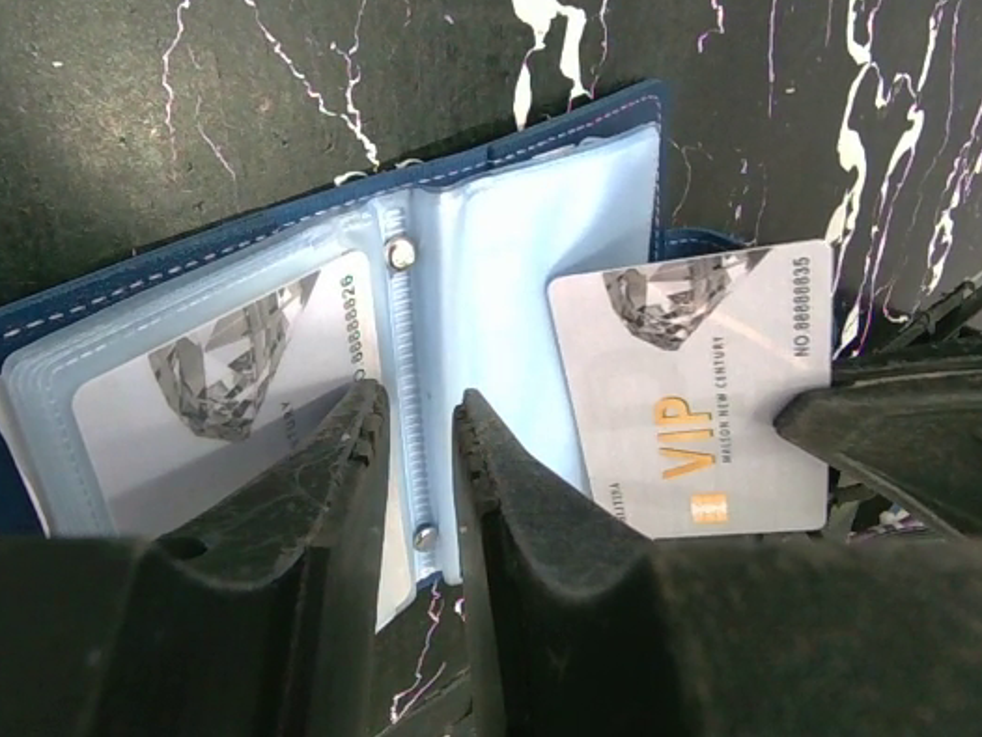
- Which direction, right or left, would the pale credit card at x=691, y=334 need to go to end up on the other side of the wallet as seen by the camera?
- left
- Counting sideways only, which of the wallet or the pale credit card at x=691, y=334 sits farther from the right side of the frame?
- the wallet
- Suppose a depth sensor read the wallet as exactly as far away as the pale credit card at x=691, y=334, and the reading for the pale credit card at x=691, y=334 was accurate. Was the reading for the wallet too high or too low?
- too high
